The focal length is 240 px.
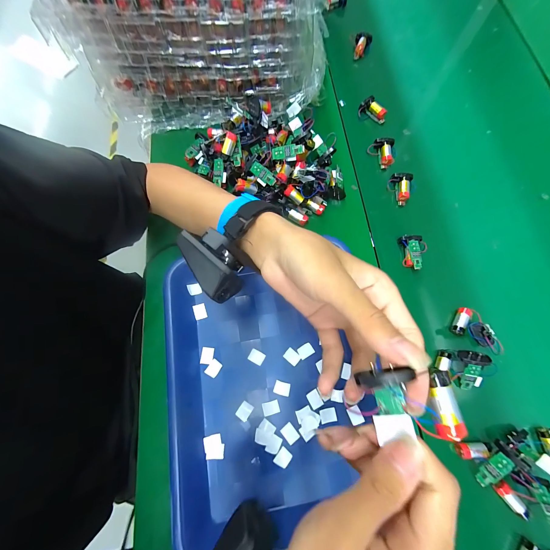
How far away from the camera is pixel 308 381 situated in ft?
1.02

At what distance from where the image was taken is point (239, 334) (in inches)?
12.94

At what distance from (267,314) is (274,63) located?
1.143ft

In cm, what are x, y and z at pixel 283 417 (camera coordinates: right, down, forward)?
(1.1, 17.6, 29.9)

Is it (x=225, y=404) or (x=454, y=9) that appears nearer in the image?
(x=225, y=404)

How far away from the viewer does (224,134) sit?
35.4 centimetres

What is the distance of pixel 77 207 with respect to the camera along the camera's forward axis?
22.9cm

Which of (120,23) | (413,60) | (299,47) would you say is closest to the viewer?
(120,23)

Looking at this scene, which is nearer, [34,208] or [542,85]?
[34,208]

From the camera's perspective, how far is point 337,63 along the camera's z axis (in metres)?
0.49

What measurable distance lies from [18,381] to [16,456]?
0.216 ft

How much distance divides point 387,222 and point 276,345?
0.27 meters

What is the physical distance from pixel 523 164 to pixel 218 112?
1.752 ft

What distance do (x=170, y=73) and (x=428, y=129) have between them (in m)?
0.45

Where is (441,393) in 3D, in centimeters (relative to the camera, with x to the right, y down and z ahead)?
(9.6, 6.9, 14.1)

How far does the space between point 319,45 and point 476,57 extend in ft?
1.09

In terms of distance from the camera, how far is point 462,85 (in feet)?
1.55

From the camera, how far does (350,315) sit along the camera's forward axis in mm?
138

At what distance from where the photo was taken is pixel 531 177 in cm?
41.2

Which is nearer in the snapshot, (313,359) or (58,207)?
(58,207)

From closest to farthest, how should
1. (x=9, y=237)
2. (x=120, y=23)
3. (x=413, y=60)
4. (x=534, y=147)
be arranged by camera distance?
(x=9, y=237) → (x=120, y=23) → (x=534, y=147) → (x=413, y=60)

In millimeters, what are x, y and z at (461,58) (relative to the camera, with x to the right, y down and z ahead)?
(377, -438, 491)

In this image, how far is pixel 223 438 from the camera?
29.2 centimetres
